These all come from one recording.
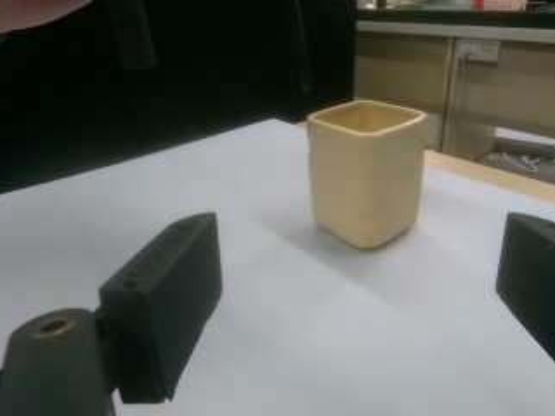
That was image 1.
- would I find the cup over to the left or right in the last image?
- Right
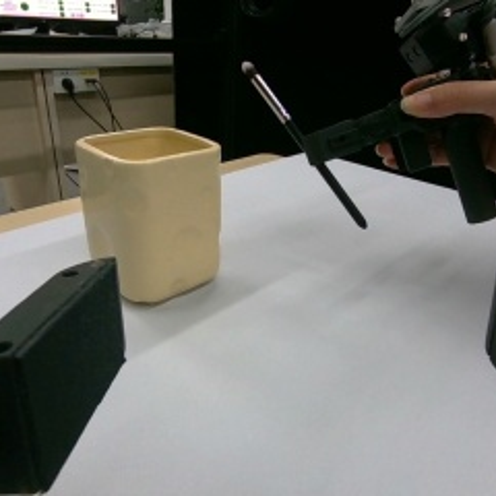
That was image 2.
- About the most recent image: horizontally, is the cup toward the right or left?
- Left
